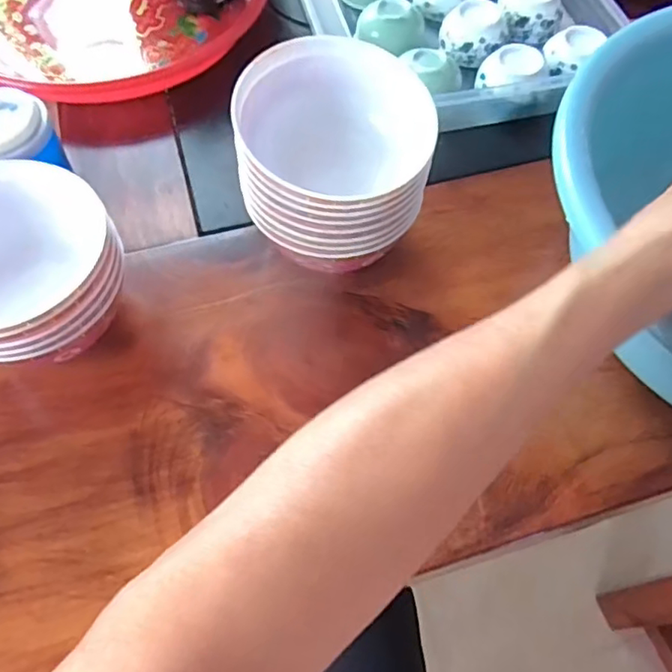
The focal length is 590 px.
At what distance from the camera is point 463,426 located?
0.595 ft

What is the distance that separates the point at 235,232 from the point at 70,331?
15.1 centimetres

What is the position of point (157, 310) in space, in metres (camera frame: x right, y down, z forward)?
(-0.120, -0.017, 0.397)

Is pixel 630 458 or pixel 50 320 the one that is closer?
pixel 50 320

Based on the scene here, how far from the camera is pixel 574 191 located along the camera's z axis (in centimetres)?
30.7

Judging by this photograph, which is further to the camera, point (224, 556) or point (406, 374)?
point (406, 374)

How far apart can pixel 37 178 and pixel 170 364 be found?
0.141m

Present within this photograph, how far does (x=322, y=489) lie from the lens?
16.5 cm

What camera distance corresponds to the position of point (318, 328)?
384 mm

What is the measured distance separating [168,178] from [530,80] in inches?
11.64

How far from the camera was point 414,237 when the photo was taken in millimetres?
428

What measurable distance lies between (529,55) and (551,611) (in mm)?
824

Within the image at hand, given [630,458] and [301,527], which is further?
[630,458]

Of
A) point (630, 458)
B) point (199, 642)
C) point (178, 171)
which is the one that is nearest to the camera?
point (199, 642)

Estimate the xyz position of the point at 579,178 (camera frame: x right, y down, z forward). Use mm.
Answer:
(128, -83, 310)

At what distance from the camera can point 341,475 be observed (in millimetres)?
168

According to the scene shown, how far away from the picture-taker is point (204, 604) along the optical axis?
150mm

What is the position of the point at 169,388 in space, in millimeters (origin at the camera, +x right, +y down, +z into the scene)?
(-103, 33, 364)

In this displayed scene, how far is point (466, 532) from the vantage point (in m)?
0.329

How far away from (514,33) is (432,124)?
27.0cm

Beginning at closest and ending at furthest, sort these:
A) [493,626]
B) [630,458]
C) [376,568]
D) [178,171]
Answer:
[376,568] → [630,458] → [178,171] → [493,626]

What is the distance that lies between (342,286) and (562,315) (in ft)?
0.725

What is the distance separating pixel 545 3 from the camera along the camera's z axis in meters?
0.519
